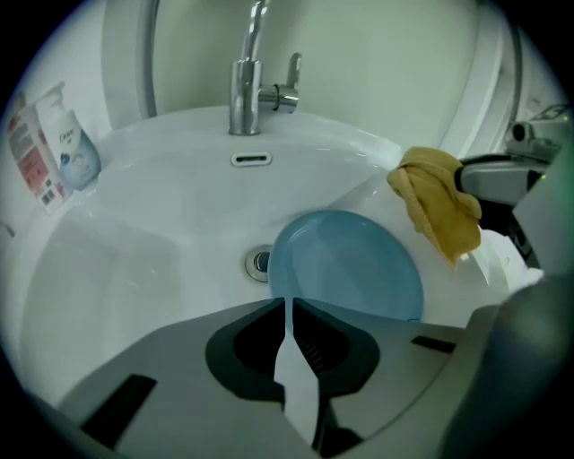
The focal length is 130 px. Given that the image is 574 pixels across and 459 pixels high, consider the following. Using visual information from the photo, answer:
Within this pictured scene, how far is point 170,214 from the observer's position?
161 millimetres

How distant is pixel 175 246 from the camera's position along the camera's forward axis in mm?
179

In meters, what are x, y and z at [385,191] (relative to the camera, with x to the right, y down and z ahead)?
(0.220, -0.090, 0.266)

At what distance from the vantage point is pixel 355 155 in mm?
224

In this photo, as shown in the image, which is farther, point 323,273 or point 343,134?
point 343,134

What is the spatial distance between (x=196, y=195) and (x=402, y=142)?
87.5 centimetres

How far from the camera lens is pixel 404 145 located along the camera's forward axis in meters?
0.512

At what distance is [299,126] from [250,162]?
0.469 feet

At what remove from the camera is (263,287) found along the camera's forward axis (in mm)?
182

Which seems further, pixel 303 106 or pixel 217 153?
pixel 303 106

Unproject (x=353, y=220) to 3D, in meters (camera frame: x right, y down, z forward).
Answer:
(0.126, -0.019, 0.247)

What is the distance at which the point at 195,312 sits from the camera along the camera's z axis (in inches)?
5.42

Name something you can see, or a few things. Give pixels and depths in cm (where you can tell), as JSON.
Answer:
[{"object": "white bottle", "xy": [77, 149]}, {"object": "round metal drain", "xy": [257, 263], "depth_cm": 20.0}]

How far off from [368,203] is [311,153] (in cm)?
19.3

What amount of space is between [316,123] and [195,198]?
268 mm

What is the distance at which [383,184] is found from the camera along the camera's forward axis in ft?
0.870

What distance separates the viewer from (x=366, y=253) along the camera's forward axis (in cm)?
23.4

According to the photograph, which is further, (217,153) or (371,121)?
(371,121)
